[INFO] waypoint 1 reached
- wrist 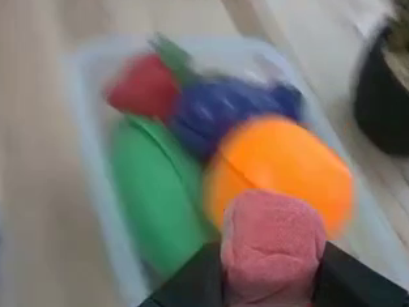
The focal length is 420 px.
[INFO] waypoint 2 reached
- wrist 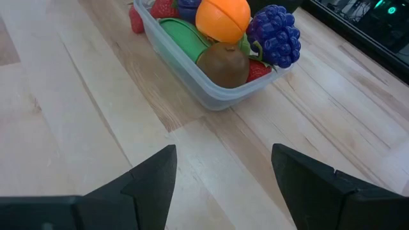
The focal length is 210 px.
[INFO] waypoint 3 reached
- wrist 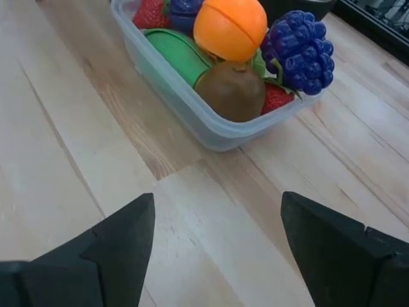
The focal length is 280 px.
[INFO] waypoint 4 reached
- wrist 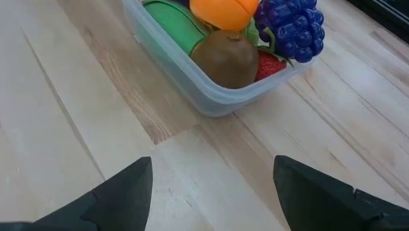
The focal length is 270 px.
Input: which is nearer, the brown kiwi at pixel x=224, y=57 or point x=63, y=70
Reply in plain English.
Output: Comparing how far the brown kiwi at pixel x=224, y=57 and point x=63, y=70 are from the camera, the nearer is the brown kiwi at pixel x=224, y=57.
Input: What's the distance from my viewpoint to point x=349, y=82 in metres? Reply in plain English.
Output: The camera is separated from point x=349, y=82 by 0.313 m.
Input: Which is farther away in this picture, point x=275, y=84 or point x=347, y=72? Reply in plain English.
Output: Between point x=275, y=84 and point x=347, y=72, the more distant from the lens is point x=347, y=72.
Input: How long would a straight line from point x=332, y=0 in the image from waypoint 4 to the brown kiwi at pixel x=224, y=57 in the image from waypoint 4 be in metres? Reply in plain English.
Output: Between point x=332, y=0 in the image from waypoint 4 and the brown kiwi at pixel x=224, y=57 in the image from waypoint 4, the distance is 0.332 m.
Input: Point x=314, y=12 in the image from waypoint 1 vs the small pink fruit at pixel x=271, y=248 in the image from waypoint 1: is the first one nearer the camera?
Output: No.
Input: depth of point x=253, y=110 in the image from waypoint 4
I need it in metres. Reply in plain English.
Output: Relative to the camera, point x=253, y=110 in the image from waypoint 4 sits at a depth of 0.250 m.
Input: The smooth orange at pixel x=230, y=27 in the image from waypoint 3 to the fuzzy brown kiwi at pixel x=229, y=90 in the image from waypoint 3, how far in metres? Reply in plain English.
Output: A straight line from the smooth orange at pixel x=230, y=27 in the image from waypoint 3 to the fuzzy brown kiwi at pixel x=229, y=90 in the image from waypoint 3 would be 0.044 m long.
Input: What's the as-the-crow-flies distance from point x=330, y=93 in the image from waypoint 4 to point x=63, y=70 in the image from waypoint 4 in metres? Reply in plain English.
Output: The real-world distance between point x=330, y=93 in the image from waypoint 4 and point x=63, y=70 in the image from waypoint 4 is approximately 0.267 m.
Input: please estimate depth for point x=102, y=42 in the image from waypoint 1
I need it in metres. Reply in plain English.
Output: Looking through the camera, point x=102, y=42 in the image from waypoint 1 is about 0.279 m away.
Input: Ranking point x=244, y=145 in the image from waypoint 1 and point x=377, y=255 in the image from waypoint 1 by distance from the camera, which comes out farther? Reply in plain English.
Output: Comparing how far point x=244, y=145 in the image from waypoint 1 and point x=377, y=255 in the image from waypoint 1 are from the camera, the farther is point x=377, y=255 in the image from waypoint 1.
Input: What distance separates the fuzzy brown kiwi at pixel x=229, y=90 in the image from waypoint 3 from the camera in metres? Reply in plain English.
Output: In camera coordinates, the fuzzy brown kiwi at pixel x=229, y=90 in the image from waypoint 3 has a depth of 0.186 m.
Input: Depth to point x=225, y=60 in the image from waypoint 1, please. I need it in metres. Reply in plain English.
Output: The range from the camera to point x=225, y=60 in the image from waypoint 1 is 0.307 m.
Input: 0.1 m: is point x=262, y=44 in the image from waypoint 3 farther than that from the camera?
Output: Yes.
